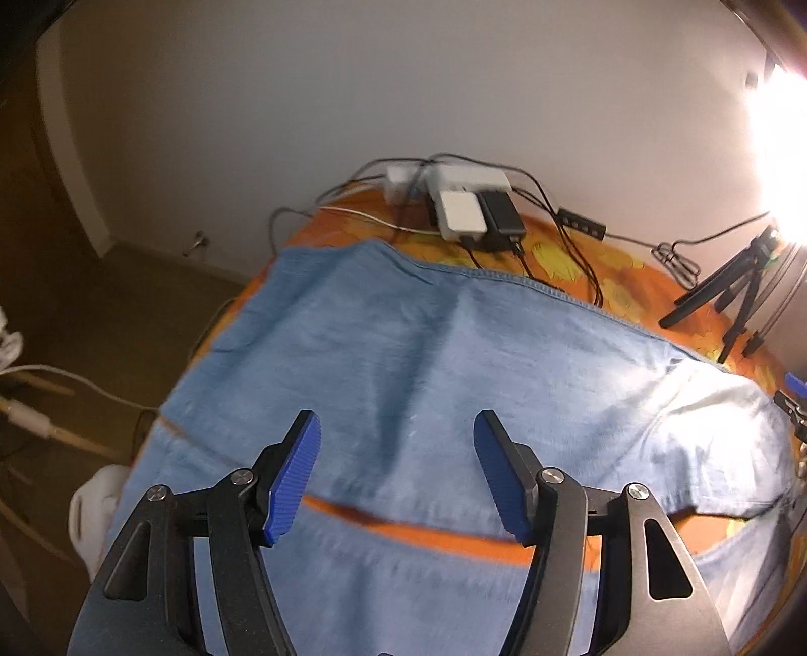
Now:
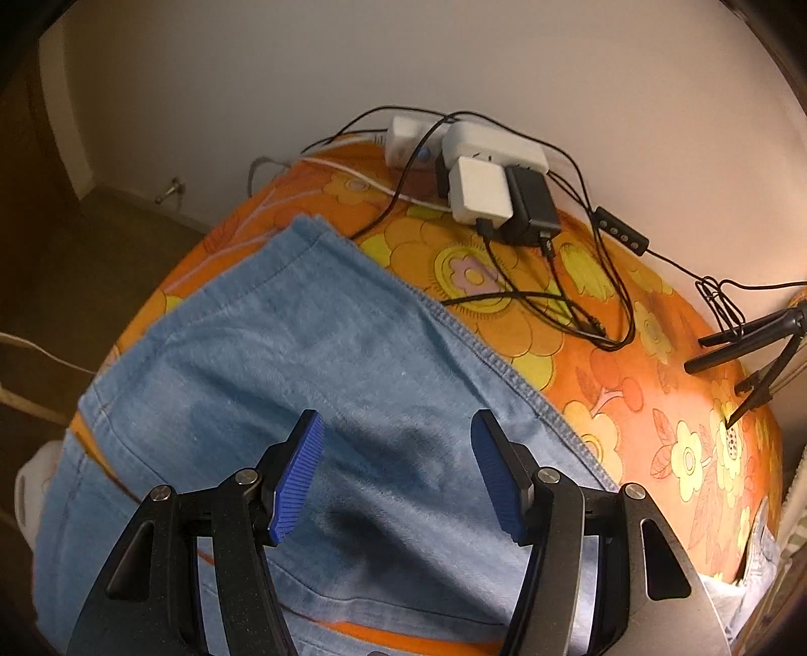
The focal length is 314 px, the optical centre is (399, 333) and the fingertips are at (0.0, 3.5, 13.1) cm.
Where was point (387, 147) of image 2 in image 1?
[385, 191]
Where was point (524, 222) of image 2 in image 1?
[496, 232]
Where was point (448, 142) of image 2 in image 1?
[431, 181]
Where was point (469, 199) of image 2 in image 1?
[451, 222]
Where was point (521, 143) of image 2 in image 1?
[487, 171]
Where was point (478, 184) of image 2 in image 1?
[457, 210]
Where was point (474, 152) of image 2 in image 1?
[451, 186]
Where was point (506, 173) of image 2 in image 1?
[477, 198]
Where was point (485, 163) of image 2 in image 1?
[461, 193]
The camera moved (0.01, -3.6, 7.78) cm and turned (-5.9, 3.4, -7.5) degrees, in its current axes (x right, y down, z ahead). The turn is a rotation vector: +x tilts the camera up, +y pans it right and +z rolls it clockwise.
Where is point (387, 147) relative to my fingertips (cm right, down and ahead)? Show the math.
Match in image 1: (385, 191)
Lens distortion: too large to triangulate
Depth ≈ 25.3 cm
Right of the camera ≈ -1.1 cm
Down from the camera ≈ -17.2 cm
From the fingertips = (right, down, depth) − fingertips = (-1.1, -17.2, 25.3) − (0.0, 3.5, 13.1) = (-1.1, -20.7, 12.2) cm
Between the fingers? no
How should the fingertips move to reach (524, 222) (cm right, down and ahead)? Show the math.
Match in image 1: (496, 232)
Lens distortion: too large to triangulate
Depth ≈ 21.5 cm
Right of the camera ≈ 9.6 cm
Down from the camera ≈ -8.4 cm
From the fingertips = (right, down, depth) − fingertips = (9.6, -8.4, 21.5) − (0.0, 3.5, 13.1) = (9.6, -11.9, 8.4) cm
Between the fingers? no
